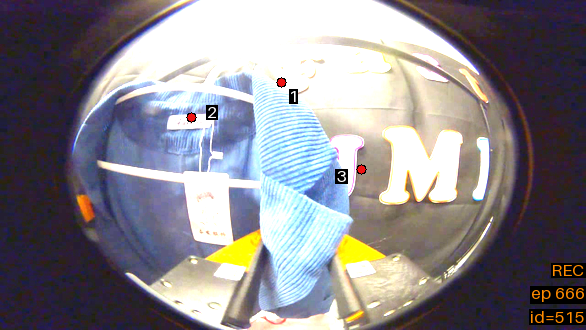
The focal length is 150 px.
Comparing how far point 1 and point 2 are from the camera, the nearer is point 2.
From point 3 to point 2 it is 20 inches.
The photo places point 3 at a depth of 19 inches.
